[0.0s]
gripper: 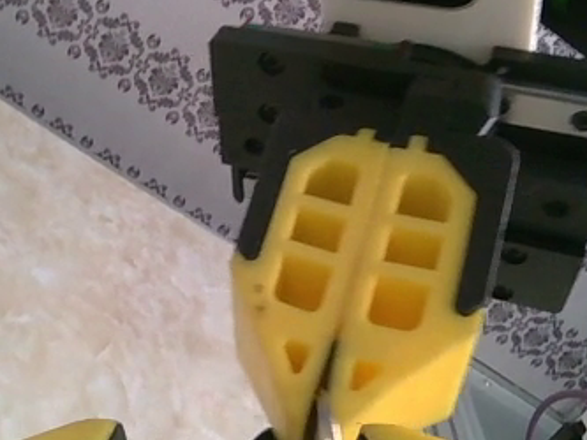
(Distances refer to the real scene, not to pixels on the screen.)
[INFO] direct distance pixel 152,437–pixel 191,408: 47 millimeters
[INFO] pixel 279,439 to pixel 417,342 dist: 33 millimeters
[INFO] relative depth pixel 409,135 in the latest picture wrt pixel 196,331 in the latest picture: -399 millimeters
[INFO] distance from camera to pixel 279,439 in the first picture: 137 millimeters
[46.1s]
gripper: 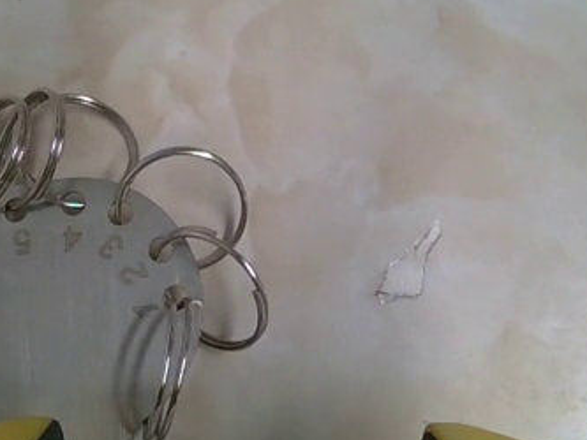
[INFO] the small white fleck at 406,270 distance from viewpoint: 125 millimeters
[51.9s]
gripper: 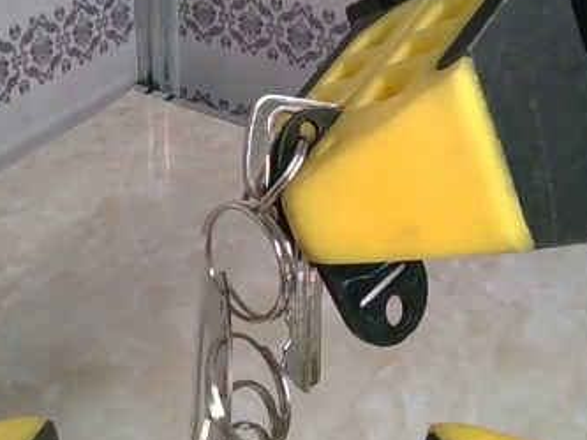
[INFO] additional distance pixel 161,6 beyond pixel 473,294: 239 millimeters
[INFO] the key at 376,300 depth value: 133 millimeters
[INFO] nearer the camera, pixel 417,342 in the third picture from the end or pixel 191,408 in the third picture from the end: pixel 417,342 in the third picture from the end
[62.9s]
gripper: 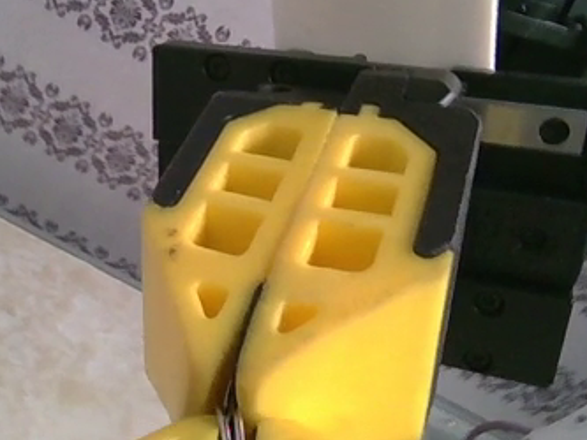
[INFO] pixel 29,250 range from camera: 599 millimeters
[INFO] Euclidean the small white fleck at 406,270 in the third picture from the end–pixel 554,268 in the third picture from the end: 26 millimeters
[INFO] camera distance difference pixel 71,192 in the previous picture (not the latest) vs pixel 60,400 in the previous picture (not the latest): 174 millimeters
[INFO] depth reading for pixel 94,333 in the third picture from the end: 121 millimeters
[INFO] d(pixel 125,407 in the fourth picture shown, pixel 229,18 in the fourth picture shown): 358 millimeters
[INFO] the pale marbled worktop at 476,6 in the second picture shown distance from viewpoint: 137 millimeters
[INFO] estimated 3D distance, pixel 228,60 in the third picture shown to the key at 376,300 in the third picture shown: 690 millimeters
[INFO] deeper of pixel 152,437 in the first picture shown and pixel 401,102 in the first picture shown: pixel 152,437 in the first picture shown
